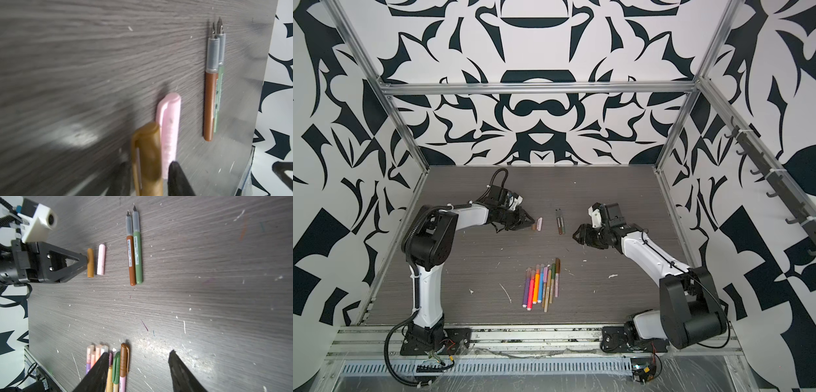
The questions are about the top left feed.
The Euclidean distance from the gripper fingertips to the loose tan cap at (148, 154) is 11 mm.
